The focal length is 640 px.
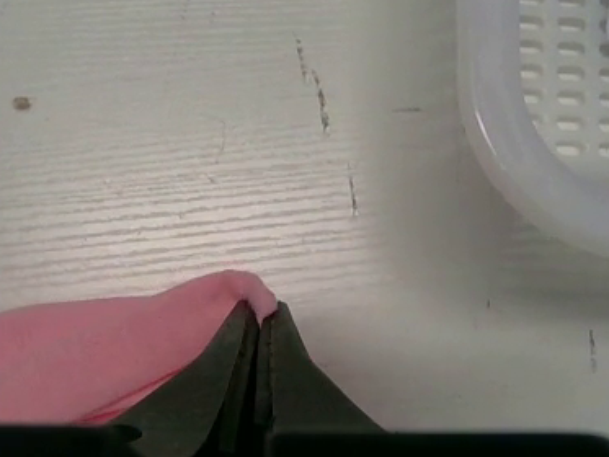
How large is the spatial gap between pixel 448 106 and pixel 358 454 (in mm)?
224

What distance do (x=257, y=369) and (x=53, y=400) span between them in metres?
0.128

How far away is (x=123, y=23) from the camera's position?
241mm

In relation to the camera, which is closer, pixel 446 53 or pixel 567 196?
pixel 567 196

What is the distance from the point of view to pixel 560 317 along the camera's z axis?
9.23 inches

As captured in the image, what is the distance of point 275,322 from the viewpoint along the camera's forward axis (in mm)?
127

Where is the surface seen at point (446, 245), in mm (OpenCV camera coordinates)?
(52, 6, 236)

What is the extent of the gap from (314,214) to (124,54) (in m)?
0.093

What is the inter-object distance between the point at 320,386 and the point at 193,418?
0.071ft

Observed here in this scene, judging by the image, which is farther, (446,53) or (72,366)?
(446,53)

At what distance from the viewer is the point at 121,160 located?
234 mm

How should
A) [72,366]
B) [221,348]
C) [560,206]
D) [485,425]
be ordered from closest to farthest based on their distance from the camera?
[221,348] → [560,206] → [72,366] → [485,425]

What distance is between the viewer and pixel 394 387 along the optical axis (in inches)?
8.99

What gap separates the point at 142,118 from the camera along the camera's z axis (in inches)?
9.32

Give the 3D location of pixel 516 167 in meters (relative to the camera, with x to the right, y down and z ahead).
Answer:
(0.044, -0.013, 0.133)

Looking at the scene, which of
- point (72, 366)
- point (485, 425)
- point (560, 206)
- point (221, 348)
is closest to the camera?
point (221, 348)

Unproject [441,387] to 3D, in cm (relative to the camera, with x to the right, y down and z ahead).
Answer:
(4.9, 5.7, 22.9)

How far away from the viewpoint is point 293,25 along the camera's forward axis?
244 millimetres

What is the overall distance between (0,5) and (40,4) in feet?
0.048

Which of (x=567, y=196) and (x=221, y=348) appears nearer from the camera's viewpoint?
(x=221, y=348)

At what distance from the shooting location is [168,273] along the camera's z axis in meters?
0.229

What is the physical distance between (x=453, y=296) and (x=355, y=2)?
0.383 ft

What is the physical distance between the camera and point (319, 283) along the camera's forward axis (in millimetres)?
232
